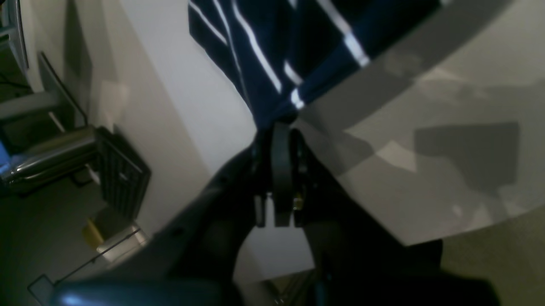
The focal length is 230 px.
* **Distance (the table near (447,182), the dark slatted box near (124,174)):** 579 mm
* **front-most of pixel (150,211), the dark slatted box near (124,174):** the dark slatted box near (124,174)
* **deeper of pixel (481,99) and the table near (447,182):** the table near (447,182)
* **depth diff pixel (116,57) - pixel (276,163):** 241 mm
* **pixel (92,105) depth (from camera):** 510 mm
